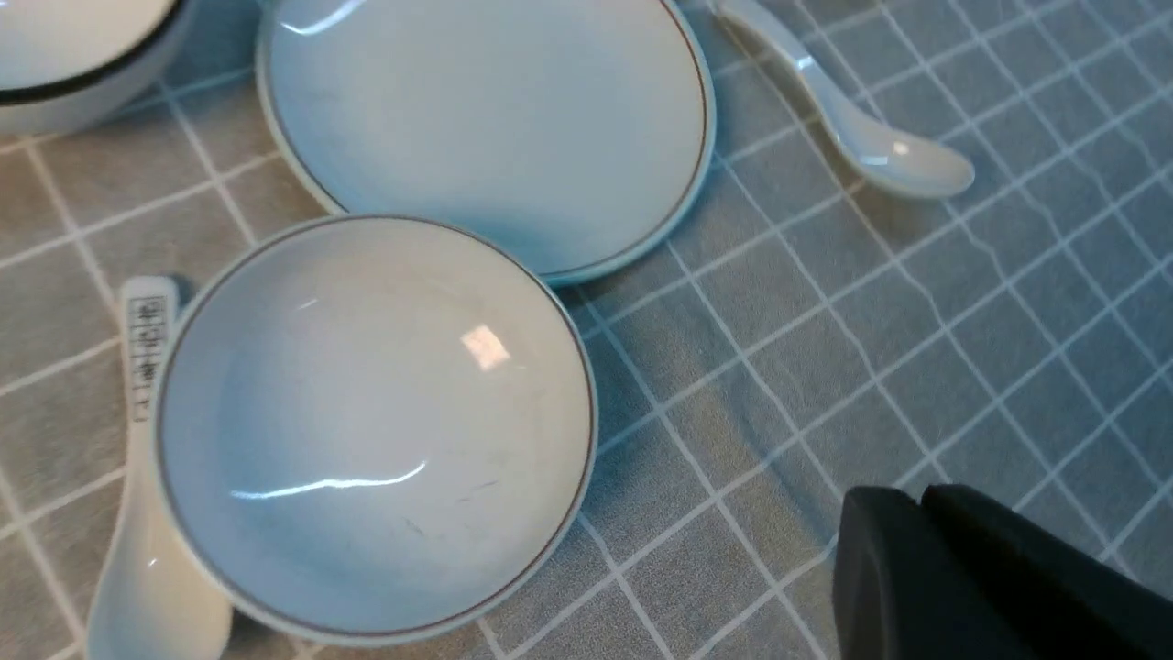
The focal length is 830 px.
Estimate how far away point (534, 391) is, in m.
0.308
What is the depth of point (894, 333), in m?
0.377
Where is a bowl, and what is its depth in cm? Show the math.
Position in the image: (372, 447)
Endpoints: (157, 411), (594, 451)
Apparent size = sqrt((594 - 157)**2 + (451 - 411)**2) = 439 px
True size ~ 14.1 cm
Distance from the camera = focal length * true size / apparent size = 830 * 14.1 / 439 = 26.7 cm
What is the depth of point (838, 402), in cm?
35.3
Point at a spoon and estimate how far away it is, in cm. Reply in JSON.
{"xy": [902, 161], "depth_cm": 39.9}
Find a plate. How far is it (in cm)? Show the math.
Position in the image: (507, 117)
Endpoints: (278, 142), (713, 142)
Apparent size = 713 - 278 = 435 px
True size ~ 17.6 cm
Distance from the camera = focal length * true size / apparent size = 830 * 17.6 / 435 = 33.6 cm
